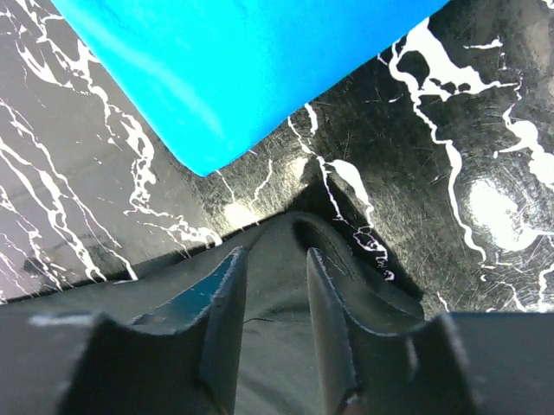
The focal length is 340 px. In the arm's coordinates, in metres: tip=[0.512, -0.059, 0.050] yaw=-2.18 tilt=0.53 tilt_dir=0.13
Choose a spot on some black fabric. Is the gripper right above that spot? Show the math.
Black fabric: pixel (270, 232)
Going straight down, the gripper lands at: (301, 218)
Gap right in the image ≈ -0.019 m
Gap up in the image ≈ -0.012 m
Image right, in the arm's axes = (cos(yaw), sin(yaw)) = (cos(-2.18), sin(-2.18)) = (-0.572, -0.820)
Image up, in the arm's axes = (-sin(yaw), cos(yaw)) = (0.820, -0.572)
Move = gap right × image right + gap up × image up = -0.019 × (-0.572, -0.820) + (-0.012) × (0.820, -0.572) = (0.001, 0.022) m
Target = tip + move = (0.512, -0.059) + (0.001, 0.022) = (0.513, -0.037) m
Distance to move = √(0.001² + 0.022²) = 0.022 m
Lined up (within 0.02 m)? 0.022 ≥ 0.02, so no
